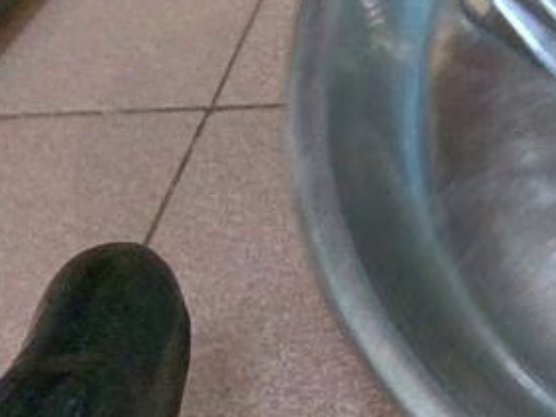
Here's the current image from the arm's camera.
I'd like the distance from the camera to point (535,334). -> 11.6 centimeters from the camera.
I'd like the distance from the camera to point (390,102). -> 13.6 centimeters from the camera.
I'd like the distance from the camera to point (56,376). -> 7.6 centimeters from the camera.
